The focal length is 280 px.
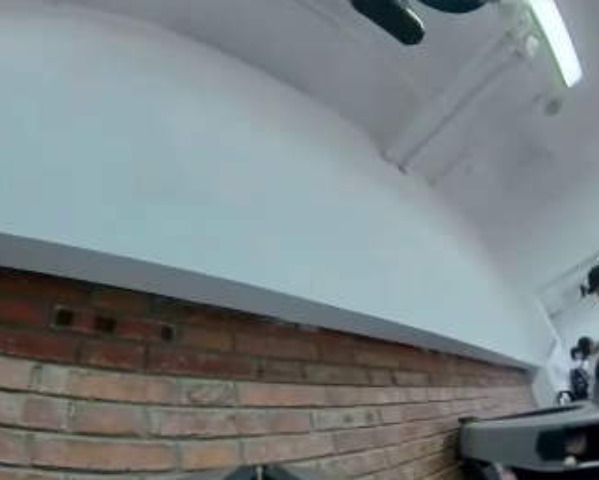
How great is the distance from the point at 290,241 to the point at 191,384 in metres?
0.38

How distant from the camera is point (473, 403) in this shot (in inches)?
40.48

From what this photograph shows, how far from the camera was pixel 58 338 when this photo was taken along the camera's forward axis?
342 mm

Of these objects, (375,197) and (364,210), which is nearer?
(364,210)

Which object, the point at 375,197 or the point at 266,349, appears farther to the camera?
the point at 375,197

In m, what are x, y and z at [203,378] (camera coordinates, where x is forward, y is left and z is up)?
(0.451, 0.178, -0.255)

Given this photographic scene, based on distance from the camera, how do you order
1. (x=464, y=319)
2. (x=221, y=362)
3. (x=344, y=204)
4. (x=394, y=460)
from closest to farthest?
(x=221, y=362), (x=394, y=460), (x=344, y=204), (x=464, y=319)

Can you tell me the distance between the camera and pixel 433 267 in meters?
1.18

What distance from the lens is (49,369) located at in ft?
0.98

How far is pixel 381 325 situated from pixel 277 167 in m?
0.54

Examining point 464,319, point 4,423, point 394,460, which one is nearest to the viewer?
point 4,423

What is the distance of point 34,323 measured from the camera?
33.0 centimetres

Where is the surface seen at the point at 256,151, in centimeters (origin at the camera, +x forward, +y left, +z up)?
(86.2, 12.2, 27.2)

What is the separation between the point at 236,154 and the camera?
0.78 m

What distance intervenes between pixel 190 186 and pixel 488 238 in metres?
3.20

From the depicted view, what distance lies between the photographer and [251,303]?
21.27 inches

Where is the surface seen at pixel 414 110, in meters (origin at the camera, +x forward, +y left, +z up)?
(2.063, -0.839, 0.971)

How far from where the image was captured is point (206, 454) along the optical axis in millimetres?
357

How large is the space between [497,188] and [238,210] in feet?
9.93

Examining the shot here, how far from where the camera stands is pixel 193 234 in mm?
493

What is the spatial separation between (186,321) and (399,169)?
6.090ft

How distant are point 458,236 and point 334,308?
68.73 inches
